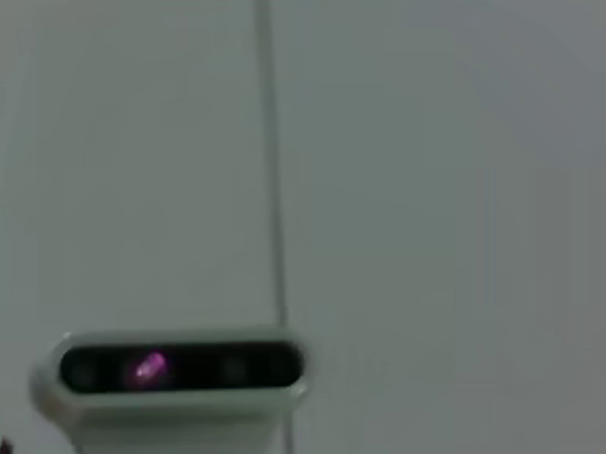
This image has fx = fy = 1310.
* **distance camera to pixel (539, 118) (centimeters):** 78.9
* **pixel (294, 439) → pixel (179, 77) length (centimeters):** 22.0
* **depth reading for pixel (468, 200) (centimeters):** 78.1
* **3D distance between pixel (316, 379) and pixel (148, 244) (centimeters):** 12.5
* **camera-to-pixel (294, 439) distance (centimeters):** 76.2
